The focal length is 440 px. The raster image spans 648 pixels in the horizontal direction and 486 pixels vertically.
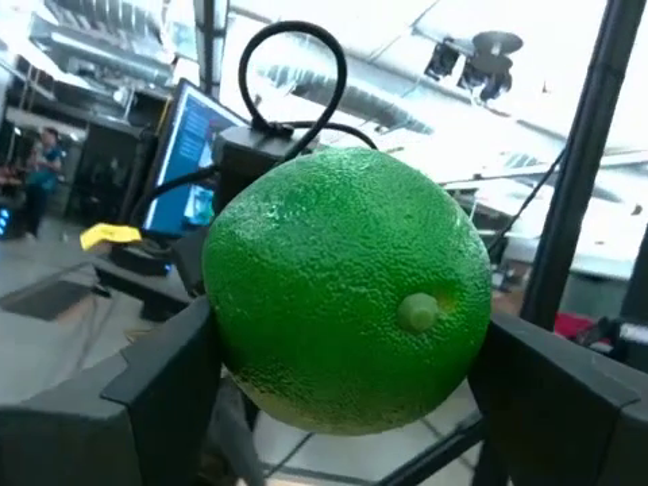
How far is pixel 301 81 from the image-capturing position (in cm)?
448.2

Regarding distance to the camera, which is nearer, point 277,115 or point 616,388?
point 616,388

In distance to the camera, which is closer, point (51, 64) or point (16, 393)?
point (16, 393)

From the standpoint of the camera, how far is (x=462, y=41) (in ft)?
12.025

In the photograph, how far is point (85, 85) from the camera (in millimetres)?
4617

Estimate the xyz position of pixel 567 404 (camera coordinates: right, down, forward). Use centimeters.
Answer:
(3.8, 2.5, 6.9)

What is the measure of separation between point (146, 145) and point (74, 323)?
286.1 centimetres

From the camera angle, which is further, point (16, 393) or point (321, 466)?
point (321, 466)

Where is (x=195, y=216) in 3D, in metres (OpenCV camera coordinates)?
(-0.387, -0.079, 1.289)

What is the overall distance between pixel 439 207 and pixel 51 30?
5.722 meters

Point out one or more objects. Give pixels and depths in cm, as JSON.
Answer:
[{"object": "large green fruit", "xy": [347, 290], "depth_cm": 7.9}]

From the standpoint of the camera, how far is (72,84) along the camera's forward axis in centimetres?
458.4

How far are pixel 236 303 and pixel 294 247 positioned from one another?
0.054ft

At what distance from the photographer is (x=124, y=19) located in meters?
4.100

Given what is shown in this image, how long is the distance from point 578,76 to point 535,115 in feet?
2.552

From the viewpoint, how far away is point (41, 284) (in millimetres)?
4188

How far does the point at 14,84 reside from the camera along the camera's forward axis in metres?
4.469

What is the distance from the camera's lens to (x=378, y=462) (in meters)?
2.794
